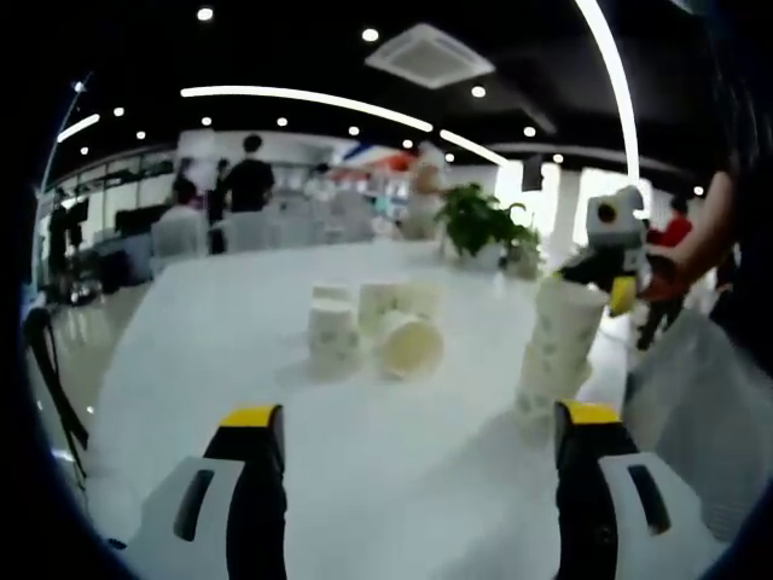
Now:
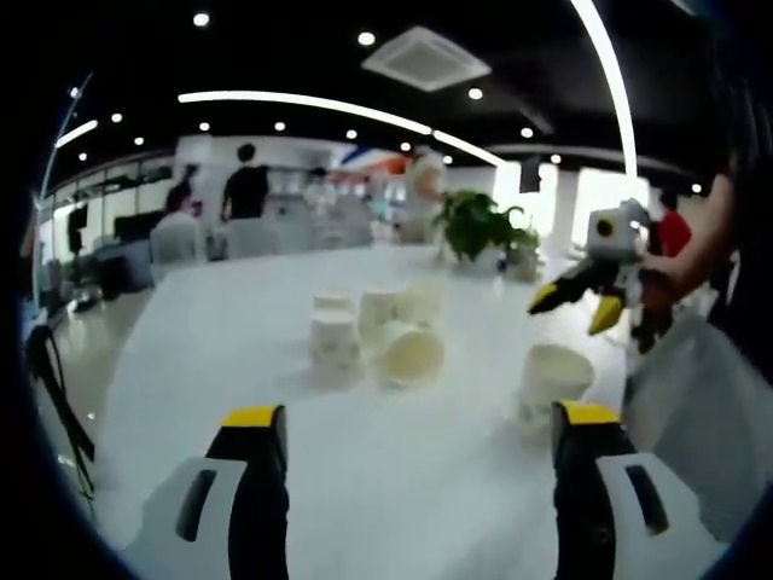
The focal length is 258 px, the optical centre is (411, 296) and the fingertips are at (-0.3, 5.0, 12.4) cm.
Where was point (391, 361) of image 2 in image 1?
[390, 352]
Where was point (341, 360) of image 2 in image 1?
[339, 350]
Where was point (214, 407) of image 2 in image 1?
[213, 400]
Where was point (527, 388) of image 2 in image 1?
[525, 380]
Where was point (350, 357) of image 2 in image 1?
[349, 346]
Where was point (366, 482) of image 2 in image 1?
[363, 475]
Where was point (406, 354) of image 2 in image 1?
[404, 345]
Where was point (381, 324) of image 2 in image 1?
[380, 314]
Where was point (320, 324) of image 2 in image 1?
[318, 313]
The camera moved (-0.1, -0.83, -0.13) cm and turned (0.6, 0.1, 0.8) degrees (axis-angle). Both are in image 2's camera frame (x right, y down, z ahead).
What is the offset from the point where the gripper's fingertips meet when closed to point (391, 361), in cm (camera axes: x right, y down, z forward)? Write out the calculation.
In image 1: (390, 352)
Lens distortion: small
Without the rotation = (390, 352) rotated by (-0.6, -0.1, -0.8) degrees = (390, 355)
Disparity in y = 355 - 361 = -6 px, too small to triangulate
Estimated depth ≈ 29.6 cm
Right of the camera ≈ -2.3 cm
Down from the camera ≈ 7.7 cm
From the fingertips = (right, down, depth) - fingertips = (-2.3, 7.7, 29.6) - (-0.3, 5.0, 12.4) = (-2.0, 2.7, 17.2) cm
Between the fingers? no
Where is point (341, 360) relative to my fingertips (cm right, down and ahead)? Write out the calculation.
In image 1: (339, 350)
Lens distortion: small
Without the rotation = (339, 350) rotated by (-0.6, -0.1, -0.8) degrees = (339, 354)
Disparity in y = 354 - 360 = -6 px, too small to triangulate
Estimated depth ≈ 27.9 cm
Right of the camera ≈ -8.0 cm
Down from the camera ≈ 7.3 cm
From the fingertips = (right, down, depth) - fingertips = (-8.0, 7.3, 27.9) - (-0.3, 5.0, 12.4) = (-7.7, 2.3, 15.5) cm
Between the fingers? no
